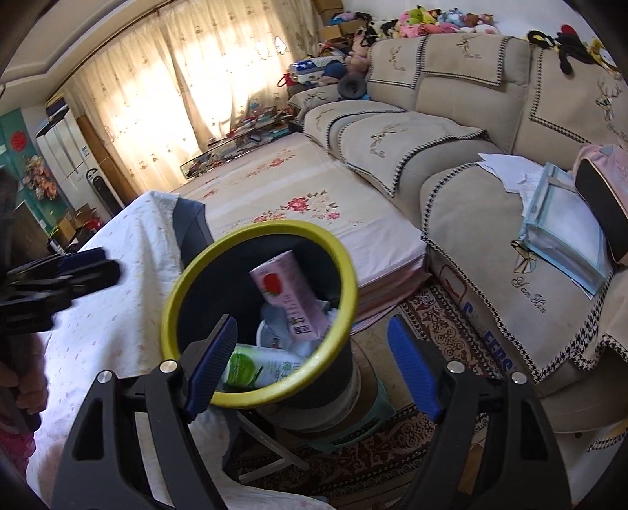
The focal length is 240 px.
Does the gap between the lens and the point at (185, 97) exceed 4 m? Format: JSON
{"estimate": false}
distance camera the point at (344, 168)
In metres, please. Format: JSON
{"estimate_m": 1.39}
Distance from the point at (185, 97) to the point at (438, 128)? In metres, please. Format: JSON
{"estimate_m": 2.59}
